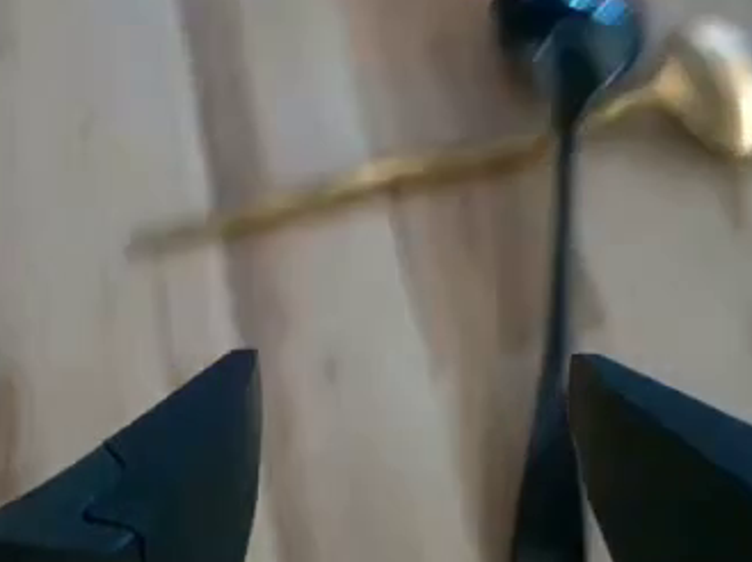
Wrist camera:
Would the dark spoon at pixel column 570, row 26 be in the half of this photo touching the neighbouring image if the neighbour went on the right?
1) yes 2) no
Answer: 1) yes
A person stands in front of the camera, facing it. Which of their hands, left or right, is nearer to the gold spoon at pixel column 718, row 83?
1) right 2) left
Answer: 2) left
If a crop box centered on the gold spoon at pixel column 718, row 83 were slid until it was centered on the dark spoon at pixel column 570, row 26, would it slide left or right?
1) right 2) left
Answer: 2) left
